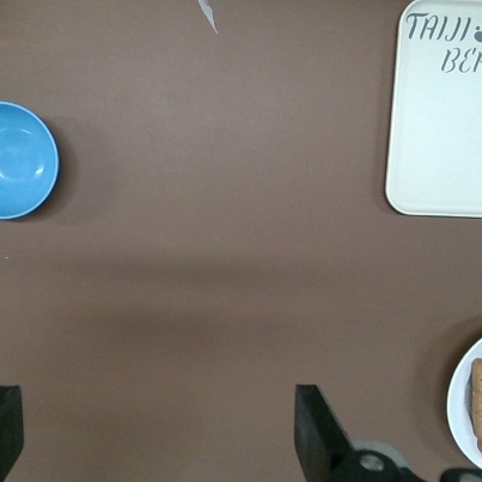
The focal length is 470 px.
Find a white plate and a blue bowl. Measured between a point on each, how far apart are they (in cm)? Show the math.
White plate: at (479, 124), depth ≈ 57.2 cm
Blue bowl: at (0, 160), depth ≈ 56.8 cm
Offset in the image plane ≈ 59.4 cm
Depth offset = 57.2 - 56.8 = 0.4 cm
Distance = √(offset in the image plane² + depth offset²) = √(59.4² + 0.4²) = 59.4 cm
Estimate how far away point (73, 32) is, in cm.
56.4
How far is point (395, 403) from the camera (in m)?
0.615
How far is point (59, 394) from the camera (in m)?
0.615
